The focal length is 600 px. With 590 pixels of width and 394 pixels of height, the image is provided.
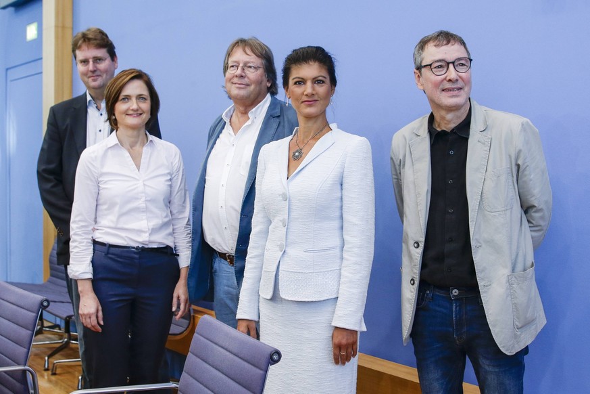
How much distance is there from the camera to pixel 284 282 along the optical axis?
6.31ft

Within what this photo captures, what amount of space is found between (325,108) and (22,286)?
3387 mm

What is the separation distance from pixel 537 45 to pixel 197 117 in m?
2.23

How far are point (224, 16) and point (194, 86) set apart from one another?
0.51 meters

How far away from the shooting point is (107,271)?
2.41 meters

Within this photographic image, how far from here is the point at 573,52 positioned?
7.07ft

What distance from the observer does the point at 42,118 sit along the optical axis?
515 cm

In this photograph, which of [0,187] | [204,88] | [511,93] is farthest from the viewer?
[0,187]

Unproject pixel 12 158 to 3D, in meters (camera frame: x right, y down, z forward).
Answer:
(-2.69, -0.37, 5.70)

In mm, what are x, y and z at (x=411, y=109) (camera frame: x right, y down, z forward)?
(513, -386, 2635)

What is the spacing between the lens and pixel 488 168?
1.85 meters

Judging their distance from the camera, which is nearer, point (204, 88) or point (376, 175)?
point (376, 175)

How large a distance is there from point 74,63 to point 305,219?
12.3 ft

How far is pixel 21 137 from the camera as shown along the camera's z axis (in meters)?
5.57

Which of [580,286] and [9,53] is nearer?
[580,286]

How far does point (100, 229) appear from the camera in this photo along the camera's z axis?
245 centimetres

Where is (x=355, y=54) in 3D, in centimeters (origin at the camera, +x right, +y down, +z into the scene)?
(29, -68, 286)

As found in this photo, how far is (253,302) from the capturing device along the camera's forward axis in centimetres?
210

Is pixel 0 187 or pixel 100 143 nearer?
pixel 100 143

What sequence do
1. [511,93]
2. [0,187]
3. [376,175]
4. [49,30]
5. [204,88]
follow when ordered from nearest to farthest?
[511,93], [376,175], [204,88], [49,30], [0,187]

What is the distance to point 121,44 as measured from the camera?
448 cm

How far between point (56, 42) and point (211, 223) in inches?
126

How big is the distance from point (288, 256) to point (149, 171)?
2.89 ft
